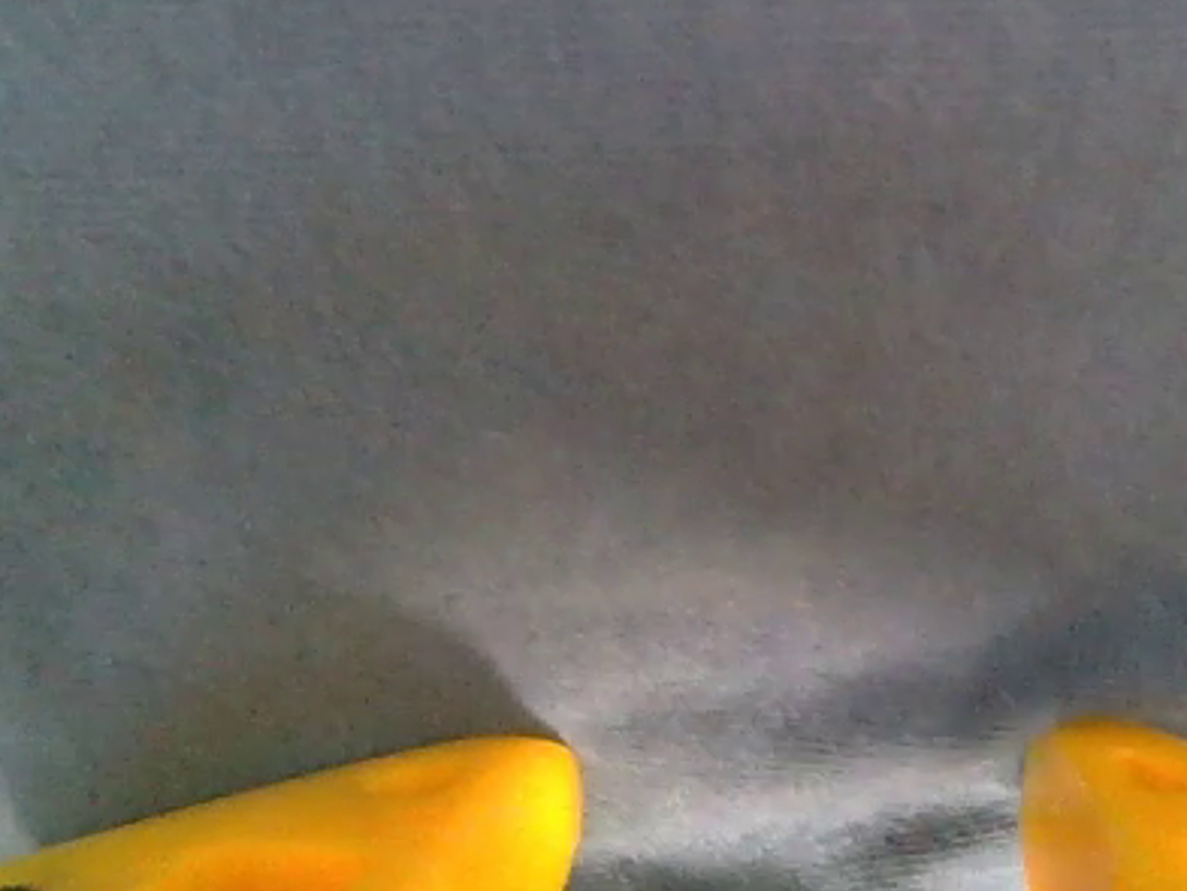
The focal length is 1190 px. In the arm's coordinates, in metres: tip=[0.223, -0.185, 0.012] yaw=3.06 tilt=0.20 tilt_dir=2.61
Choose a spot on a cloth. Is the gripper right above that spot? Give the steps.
Cloth: pixel (777, 200)
Spot straight below the gripper: (771, 769)
Error right in the image: about 0.001 m
Error up in the image: about 0.049 m
Image right, in the arm's axes = (cos(yaw), sin(yaw)) = (cos(3.06), sin(3.06)) = (-0.997, 0.082)
Image up, in the arm's axes = (-sin(yaw), cos(yaw)) = (-0.082, -0.997)
Move = error right * image right + error up * image up = 0.001 * (-0.997, 0.082) + 0.049 * (-0.082, -0.997) = (-0.005, -0.049) m
New position = tip + move = (0.223, -0.185) + (-0.005, -0.049) = (0.218, -0.234) m
Distance to move = sqrt((-0.005)^2 + (-0.049)^2) = 0.049 m
Lined up (within 0.02 m)? 0.049 >= 0.02, so no
